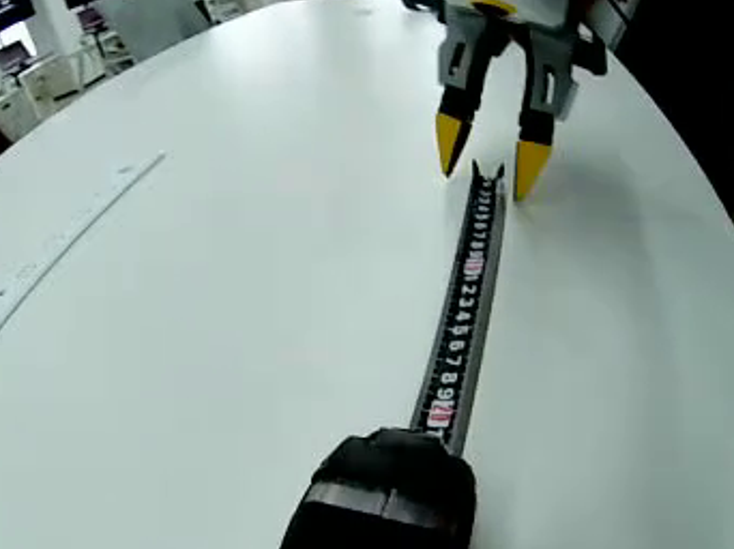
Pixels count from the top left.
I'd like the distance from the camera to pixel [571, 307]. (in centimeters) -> Approx. 24.7 centimeters.
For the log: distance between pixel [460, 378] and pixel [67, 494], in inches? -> Approx. 8.6 inches.
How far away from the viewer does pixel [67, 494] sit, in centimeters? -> Approx. 18.3 centimeters.
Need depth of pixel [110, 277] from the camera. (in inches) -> Approx. 13.0 inches.
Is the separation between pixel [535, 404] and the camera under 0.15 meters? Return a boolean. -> False
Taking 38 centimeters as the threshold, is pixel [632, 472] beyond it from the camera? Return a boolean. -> False
